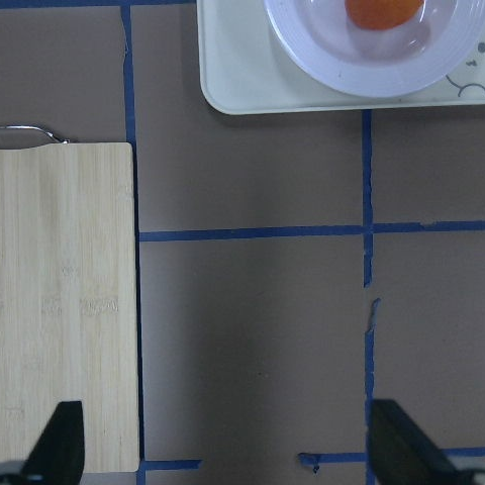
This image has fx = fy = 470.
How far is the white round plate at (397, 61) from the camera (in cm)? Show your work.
True size ≈ 18.5 cm
Edges: (284, 48), (471, 48)
Apparent size = 471 - 284 = 187 px
Depth = focal length * true size / apparent size = 470 * 18.5 / 187 = 46.5 cm
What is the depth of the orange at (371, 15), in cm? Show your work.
True size ≈ 5.9 cm
Edges: (349, 15), (413, 15)
Apparent size = 413 - 349 = 64 px
Depth = focal length * true size / apparent size = 470 * 5.9 / 64 = 43.3 cm
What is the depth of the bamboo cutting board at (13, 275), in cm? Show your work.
True size ≈ 31.3 cm
Edges: (11, 150), (18, 459)
Apparent size = sqrt((18 - 11)^2 + (459 - 150)^2) = 309 px
Depth = focal length * true size / apparent size = 470 * 31.3 / 309 = 47.6 cm
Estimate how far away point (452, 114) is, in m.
0.481
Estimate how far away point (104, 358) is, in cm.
47.6
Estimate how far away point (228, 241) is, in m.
0.483
